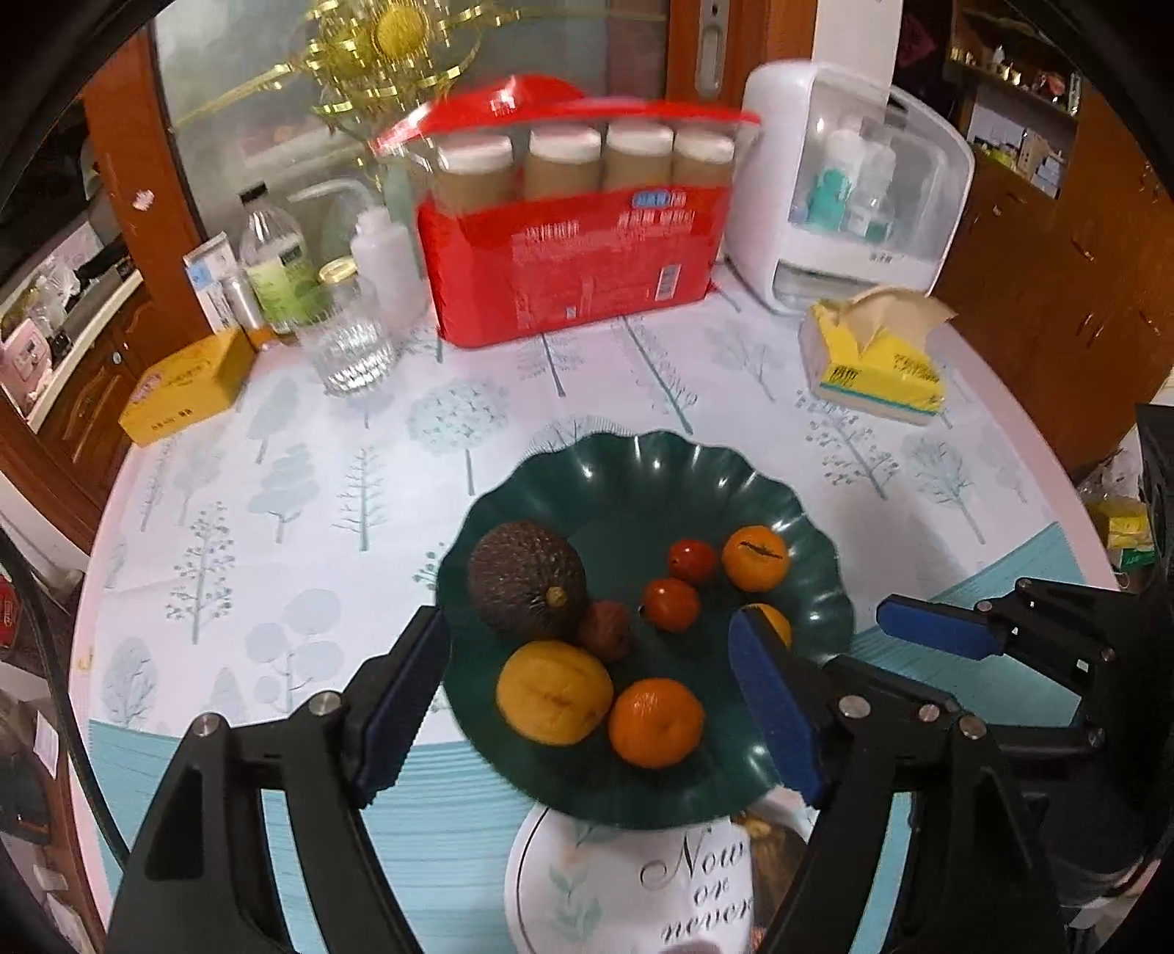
width check, the dark avocado-like fruit near (527, 581) vs 4 cm: is it wider Yes.
what depth is the yellow fruit near (556, 690) at 18.2 cm.
Which one is closer to the lens, the dark green scalloped plate near (621, 498) or the dark avocado-like fruit near (527, 581), in this image? The dark avocado-like fruit.
What depth does the camera see the yellow box near (218, 379) at? 34.2 cm.
the depth at the white plate near (654, 872)? 17.3 cm.
